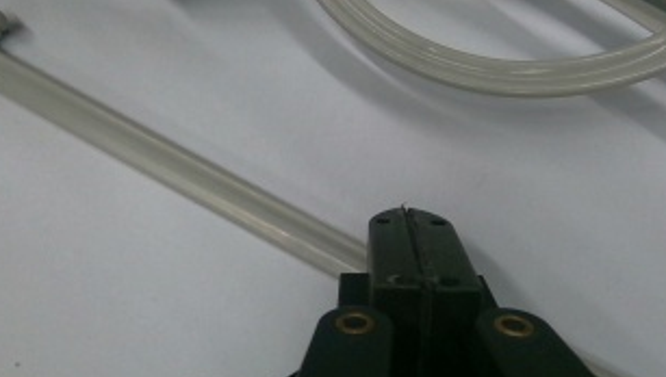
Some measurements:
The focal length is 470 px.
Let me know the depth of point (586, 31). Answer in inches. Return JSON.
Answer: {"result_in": 5.5}
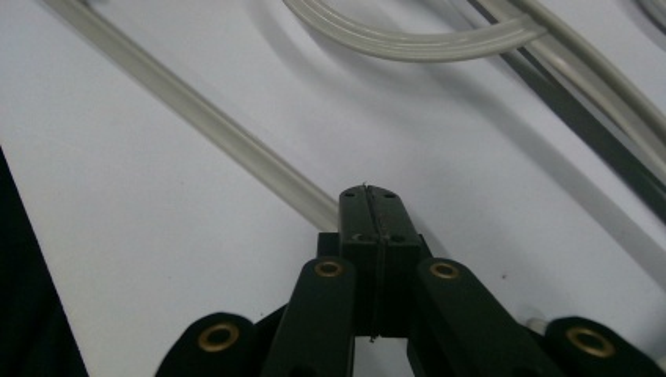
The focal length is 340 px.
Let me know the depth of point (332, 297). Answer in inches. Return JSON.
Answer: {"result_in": 2.5}
